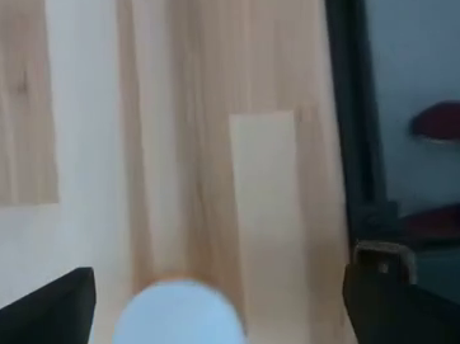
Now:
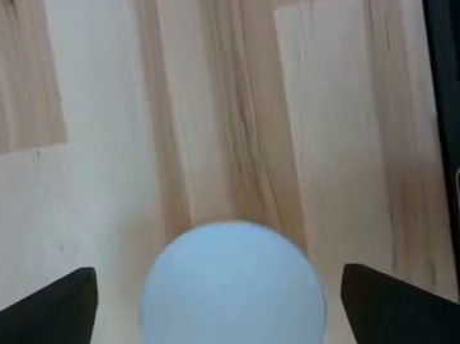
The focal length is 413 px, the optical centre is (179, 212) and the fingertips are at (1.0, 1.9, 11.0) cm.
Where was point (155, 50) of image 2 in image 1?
[136, 135]
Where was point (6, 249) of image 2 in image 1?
out of view
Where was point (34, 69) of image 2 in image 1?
[38, 143]
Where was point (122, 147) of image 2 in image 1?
[103, 209]
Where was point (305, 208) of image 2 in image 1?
[243, 270]
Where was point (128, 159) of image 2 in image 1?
[107, 219]
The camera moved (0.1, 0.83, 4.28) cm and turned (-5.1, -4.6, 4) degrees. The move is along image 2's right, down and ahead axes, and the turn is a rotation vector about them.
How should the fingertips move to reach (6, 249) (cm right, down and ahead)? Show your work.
Match in image 1: out of view, so can't triangulate
Depth ≈ 16.8 cm
Right of the camera = (x - centre x) × depth / focal length = (6 - 179) × 16.8 / 413 = -7.0 cm
Down from the camera = (y - centre y) × depth / focal length = (249 - 212) × 16.8 / 413 = 1.5 cm
From the fingertips = (right, down, depth) - fingertips = (-7.0, 1.5, 16.8) - (1.0, 1.9, 11.0) = (-8.0, -0.4, 5.8) cm
Between the fingers? no
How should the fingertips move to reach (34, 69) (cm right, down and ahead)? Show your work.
Match in image 1: (38, 143)
Lens distortion: small
Without the rotation = (38, 143) rotated by (5.1, 4.6, -4) degrees = (66, 116)
Parallax in y = 116 - 69 = 47 px
Pixels from centre = 116 - 212 = -96 px
Depth = (focal length × move down - pixels from centre × move ahead) / parallax = (413 × 0.83 - (-96) × 4.28) / 47 = (342.79 - (-410.88)) / 47 = 753.67 / 47 = 16.0 cm
Right of the camera = (x - centre x) × depth / focal length = (34 - 179) × 16.0 / 413 = -5.6 cm
Down from the camera = (y - centre y) × depth / focal length = (69 - 212) × 16.0 / 413 = -5.5 cm
From the fingertips = (right, down, depth) - fingertips = (-5.6, -5.5, 16.0) - (1.0, 1.9, 11.0) = (-6.6, -7.4, 5.0) cm
Between the fingers? no
